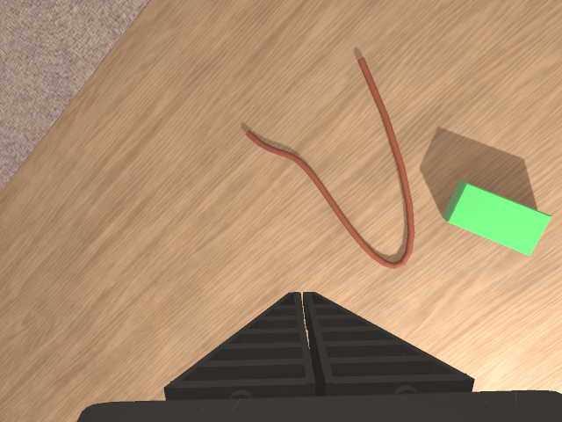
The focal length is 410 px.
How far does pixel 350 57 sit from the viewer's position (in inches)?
14.16

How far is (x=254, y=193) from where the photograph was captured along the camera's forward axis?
15.60 inches

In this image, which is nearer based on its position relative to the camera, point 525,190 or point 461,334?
point 525,190

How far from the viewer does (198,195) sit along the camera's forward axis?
41.1 centimetres

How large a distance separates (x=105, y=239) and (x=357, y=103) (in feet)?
0.982

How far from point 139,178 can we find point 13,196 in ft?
0.537

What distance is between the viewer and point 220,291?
1.370ft

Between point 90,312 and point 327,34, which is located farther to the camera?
point 90,312

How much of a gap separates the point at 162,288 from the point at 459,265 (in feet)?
0.971

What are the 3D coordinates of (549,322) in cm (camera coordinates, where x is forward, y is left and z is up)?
(34.8, -22.9, -9.5)

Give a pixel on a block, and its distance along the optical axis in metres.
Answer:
[496, 217], 0.321 metres

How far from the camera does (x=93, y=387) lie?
18.55 inches

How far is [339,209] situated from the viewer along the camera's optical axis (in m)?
0.374

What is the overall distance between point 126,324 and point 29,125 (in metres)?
0.983

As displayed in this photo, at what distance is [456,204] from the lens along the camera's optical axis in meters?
0.327

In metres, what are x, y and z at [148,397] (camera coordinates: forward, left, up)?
(0.455, 0.148, -0.208)

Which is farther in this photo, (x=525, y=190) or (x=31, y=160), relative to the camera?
(x=31, y=160)

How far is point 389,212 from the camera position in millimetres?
368
